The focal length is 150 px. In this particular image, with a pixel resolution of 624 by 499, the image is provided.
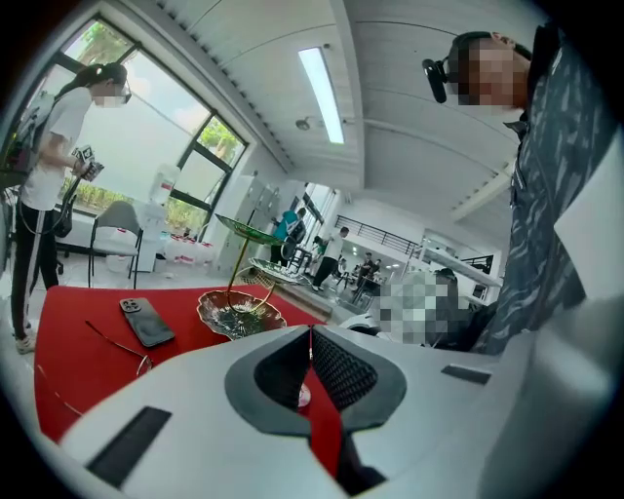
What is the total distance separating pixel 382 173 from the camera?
242.3 centimetres

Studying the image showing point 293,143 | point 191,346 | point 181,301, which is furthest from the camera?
point 293,143

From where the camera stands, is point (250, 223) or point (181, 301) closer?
point (181, 301)

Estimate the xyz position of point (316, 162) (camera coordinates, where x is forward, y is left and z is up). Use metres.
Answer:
(2.989, -0.112, 1.973)

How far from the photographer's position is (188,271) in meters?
1.93

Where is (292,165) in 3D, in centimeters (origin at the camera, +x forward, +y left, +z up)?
(345.5, 49.6, 220.1)

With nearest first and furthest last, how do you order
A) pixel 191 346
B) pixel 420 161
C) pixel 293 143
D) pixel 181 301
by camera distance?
pixel 191 346
pixel 181 301
pixel 420 161
pixel 293 143

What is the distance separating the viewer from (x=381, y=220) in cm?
462.5

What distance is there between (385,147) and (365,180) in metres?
1.07

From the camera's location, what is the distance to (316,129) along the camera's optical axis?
2.02 meters

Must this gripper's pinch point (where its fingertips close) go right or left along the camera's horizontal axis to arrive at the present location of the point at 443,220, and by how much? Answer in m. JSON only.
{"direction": "right", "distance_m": 2.630}

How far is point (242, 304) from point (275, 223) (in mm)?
2882

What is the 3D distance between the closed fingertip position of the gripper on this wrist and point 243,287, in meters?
0.65

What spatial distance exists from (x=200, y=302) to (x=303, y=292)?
2895 millimetres

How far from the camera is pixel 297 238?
3101 mm

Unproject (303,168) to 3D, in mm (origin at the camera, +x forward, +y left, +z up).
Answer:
(3390, 191, 2066)

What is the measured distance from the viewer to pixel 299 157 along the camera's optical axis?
302.2 cm

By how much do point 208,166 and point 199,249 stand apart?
4.938 ft

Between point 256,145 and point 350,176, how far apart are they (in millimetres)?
2042

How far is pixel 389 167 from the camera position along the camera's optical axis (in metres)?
2.17

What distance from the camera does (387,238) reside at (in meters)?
4.58

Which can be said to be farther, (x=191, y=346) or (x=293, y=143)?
(x=293, y=143)

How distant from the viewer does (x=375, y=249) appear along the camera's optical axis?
176.18 inches

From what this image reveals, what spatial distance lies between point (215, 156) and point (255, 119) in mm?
982

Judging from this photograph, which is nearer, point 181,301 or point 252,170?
point 181,301

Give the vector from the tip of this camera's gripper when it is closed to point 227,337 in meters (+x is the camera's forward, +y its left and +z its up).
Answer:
(0.201, 0.219, -0.167)

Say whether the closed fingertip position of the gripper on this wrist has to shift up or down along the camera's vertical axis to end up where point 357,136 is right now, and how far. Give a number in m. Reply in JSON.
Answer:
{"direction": "up", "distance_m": 1.580}
